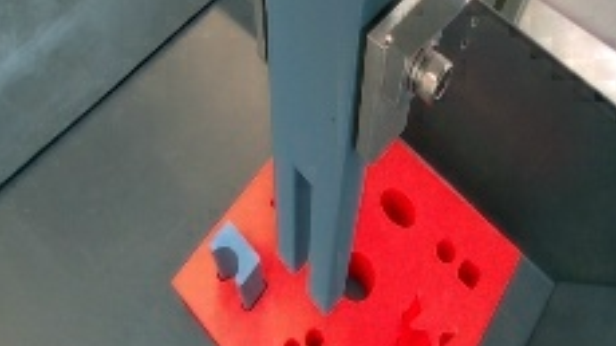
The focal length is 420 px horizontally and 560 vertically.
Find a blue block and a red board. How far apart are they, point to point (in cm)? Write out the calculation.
Blue block: pixel (234, 258), depth ≈ 34.8 cm
Red board: pixel (435, 274), depth ≈ 38.1 cm
Offset in the image plane ≈ 17.8 cm
Depth offset = 38.1 − 34.8 = 3.3 cm
Straight-line distance = √(offset in the image plane² + depth offset²) = √(17.8² + 3.3²) = 18.1 cm
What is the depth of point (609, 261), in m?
0.382
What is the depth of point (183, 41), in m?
0.551
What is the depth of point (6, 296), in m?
0.417
